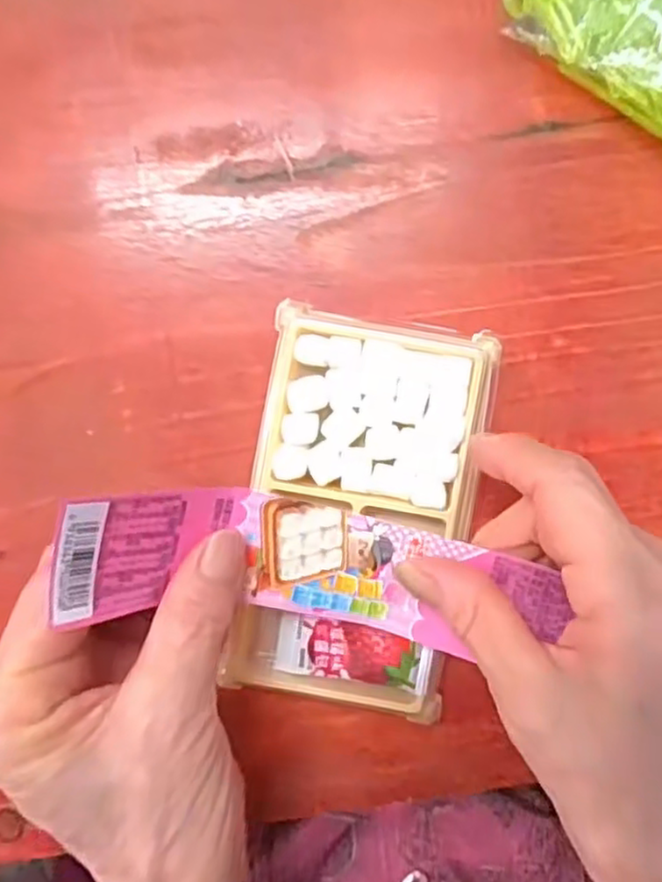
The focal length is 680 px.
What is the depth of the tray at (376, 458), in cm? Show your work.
Opposite edges: (405, 323), (343, 704)
Real size ~ 13.3 cm
Size in pixels = sqrt((405 - 343)**2 + (704 - 323)**2) = 386 px
Distance from the camera = focal length * real size / size in pixels = 680 * 13.3 / 386 = 23.4 cm
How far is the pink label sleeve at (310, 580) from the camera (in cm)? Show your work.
Opposite edges: (53, 550), (567, 593)
Real size ~ 15.5 cm
Size in pixels = sqrt((567 - 53)**2 + (593 - 550)**2) = 516 px
Distance from the camera = focal length * real size / size in pixels = 680 * 15.5 / 516 = 20.4 cm
